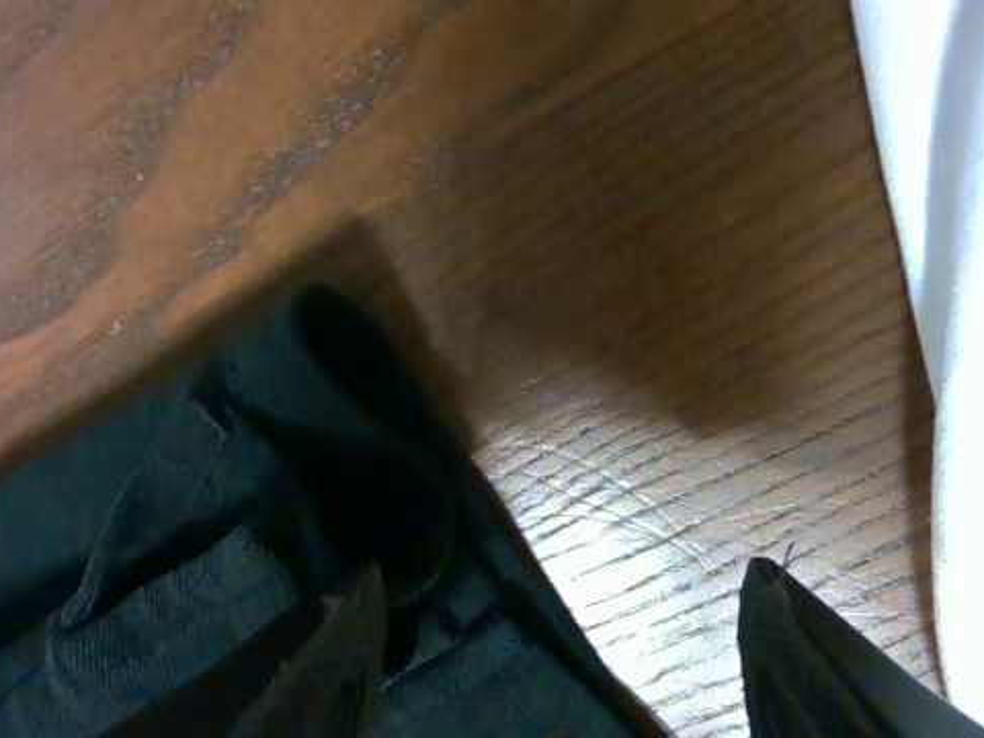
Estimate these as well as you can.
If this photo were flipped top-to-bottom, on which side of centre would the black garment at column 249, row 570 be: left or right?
Left
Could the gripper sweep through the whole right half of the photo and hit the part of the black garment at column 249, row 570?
No
